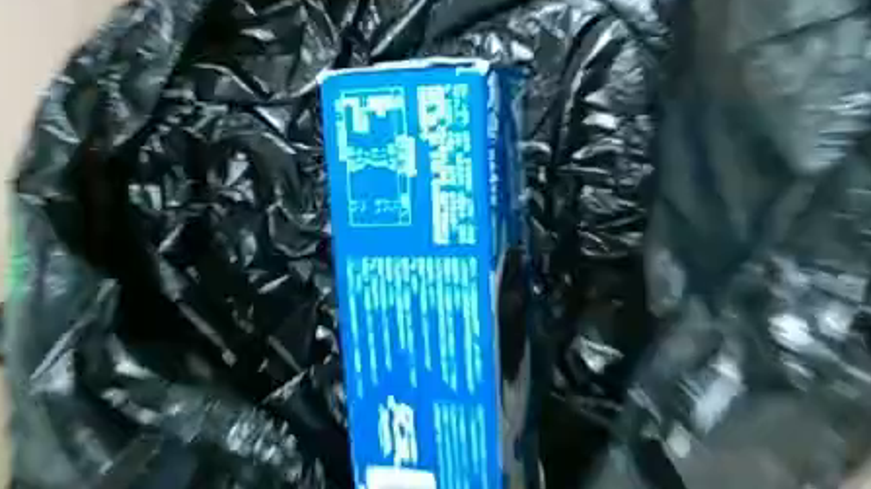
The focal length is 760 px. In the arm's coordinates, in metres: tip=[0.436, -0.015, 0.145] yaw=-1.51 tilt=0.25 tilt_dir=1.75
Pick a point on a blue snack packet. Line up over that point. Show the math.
Blue snack packet: at (421, 308)
Going straight down, the gripper lands at: (490, 320)
Offset right in the image ≈ -0.022 m
Offset up in the image ≈ 0.002 m
Image right, in the arm's axes = (cos(yaw), sin(yaw)) = (cos(-1.51), sin(-1.51)) = (0.061, -0.998)
Image up, in the arm's axes = (-sin(yaw), cos(yaw)) = (0.998, 0.061)
Move = offset right × image right + offset up × image up = -0.022 × (0.061, -0.998) + 0.002 × (0.998, 0.061) = (0.001, 0.022) m
Goal = tip + move = (0.436, -0.015) + (0.001, 0.022) = (0.437, 0.007) m
Distance to move = √(0.001² + 0.022²) = 0.022 m
Lined up to begin with (within 0.02 m)? 0.022 ≥ 0.02, so no
